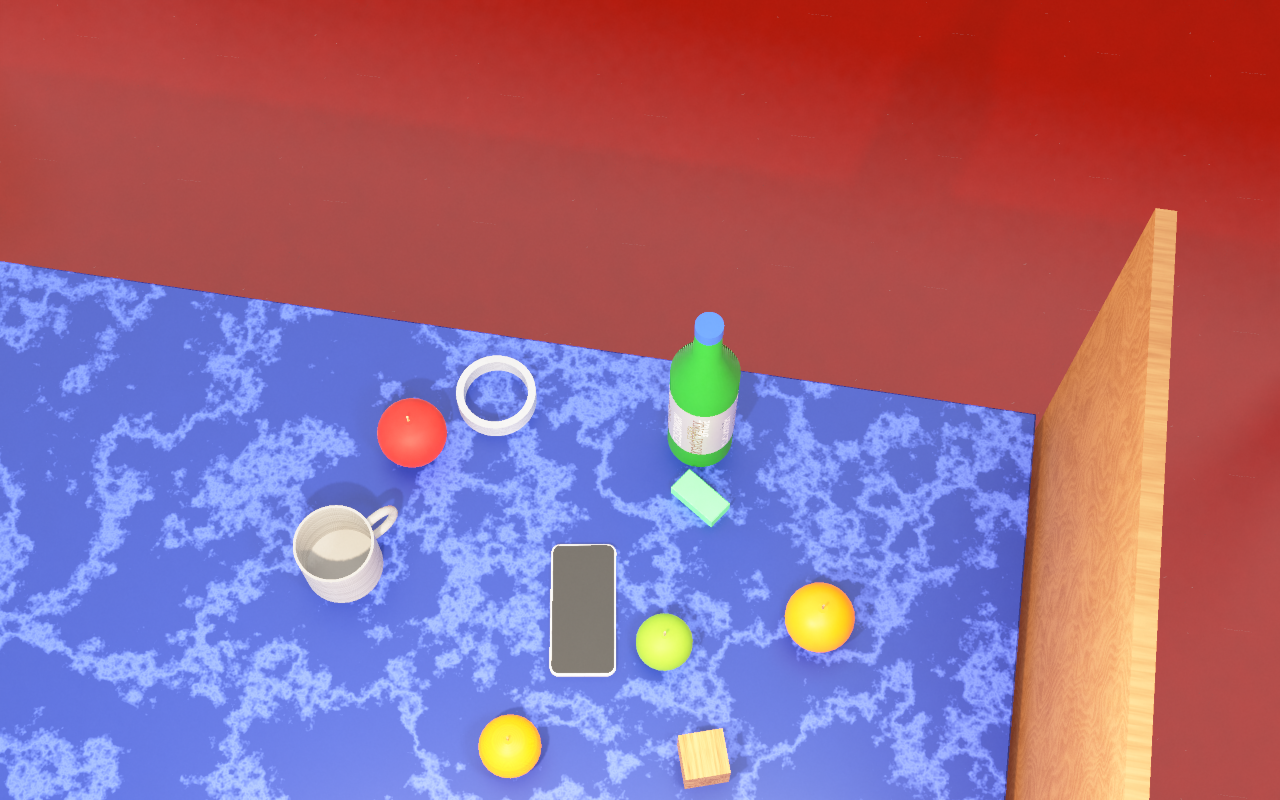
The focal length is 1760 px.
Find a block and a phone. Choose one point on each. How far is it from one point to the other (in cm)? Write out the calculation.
Block: at (700, 498), depth ≈ 201.6 cm
Phone: at (583, 610), depth ≈ 197.5 cm
Difference in the image plane ≈ 18.1 cm
Depth difference = 201.6 - 197.5 = 4.1 cm
Total distance = √(difference in the image plane² + depth difference²) = √(18.1² + 4.1²) = 18.6 cm
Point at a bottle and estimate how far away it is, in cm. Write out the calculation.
Location: (703, 395)
Edges: (669, 387), (738, 391)
Size in the image = √((738 - 669)² + (391 - 387)²) = 69 px
Physical size ≈ 7.4 cm
Depth = focal length · physical size / size in the image = 1760 · 7.4 / 69 = 188.8 cm
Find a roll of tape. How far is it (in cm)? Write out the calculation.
Location: (496, 366)
Edges: (456, 396), (536, 396)
Size in the image = 536 - 456 = 80 px
Physical size ≈ 9.6 cm
Depth = focal length · physical size / size in the image = 1760 · 9.6 / 80 = 211.2 cm
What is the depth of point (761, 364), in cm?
294.9
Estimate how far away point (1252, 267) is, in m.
3.02
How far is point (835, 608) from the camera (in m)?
1.91
